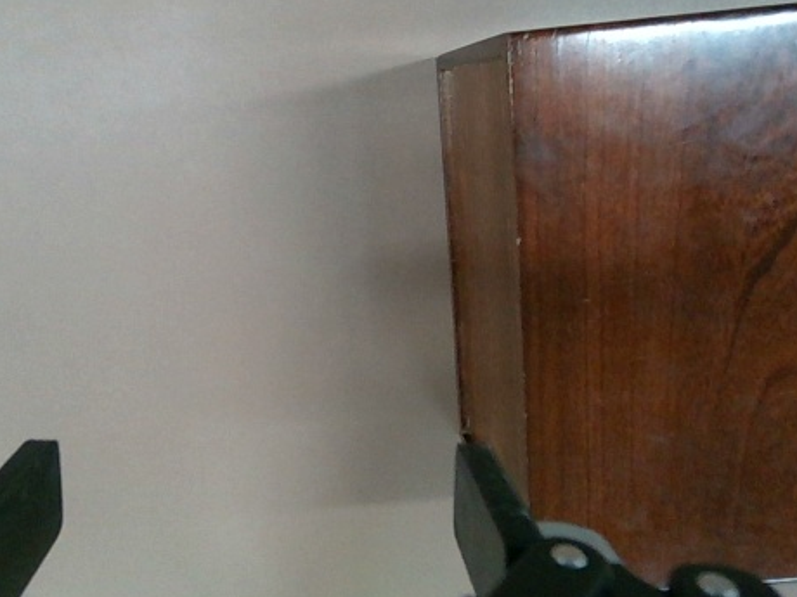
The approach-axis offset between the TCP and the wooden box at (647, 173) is 0.209 metres.
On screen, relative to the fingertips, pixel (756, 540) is lower.
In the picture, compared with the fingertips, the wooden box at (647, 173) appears higher.
